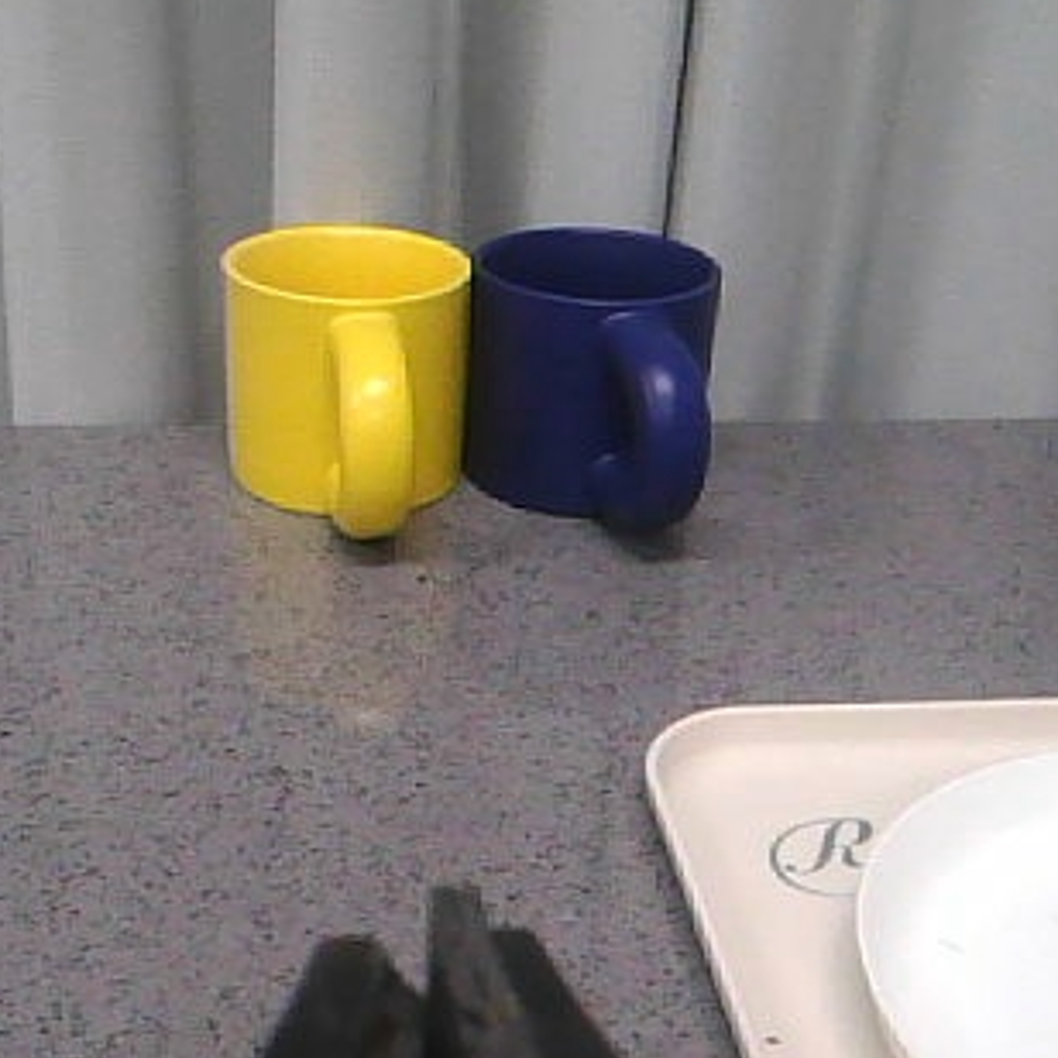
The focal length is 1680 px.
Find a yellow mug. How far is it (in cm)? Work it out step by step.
Position in the image: (341, 310)
Edge pixels: (228, 381), (462, 381)
Span in the image = 462 − 228 = 234 px
True span ≈ 8.3 cm
Distance = focal length × true span ÷ span in the image = 1680 × 8.3 ÷ 234 = 59.6 cm
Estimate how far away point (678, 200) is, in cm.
64.3
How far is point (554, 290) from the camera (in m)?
0.64
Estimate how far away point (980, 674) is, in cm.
51.5
